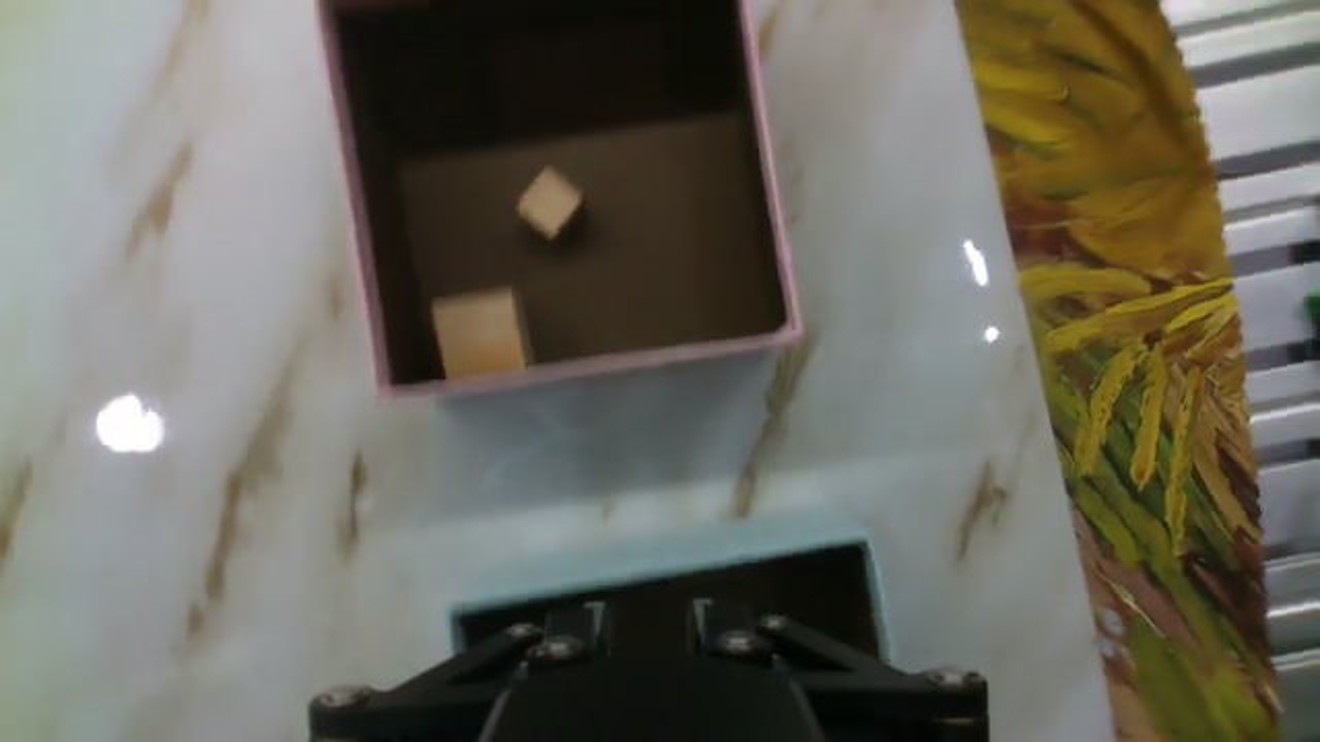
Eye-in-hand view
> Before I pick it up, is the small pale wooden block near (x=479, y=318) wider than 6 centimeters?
No.
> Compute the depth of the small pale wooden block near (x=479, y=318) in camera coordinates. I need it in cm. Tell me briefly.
That's 34.7 centimeters.
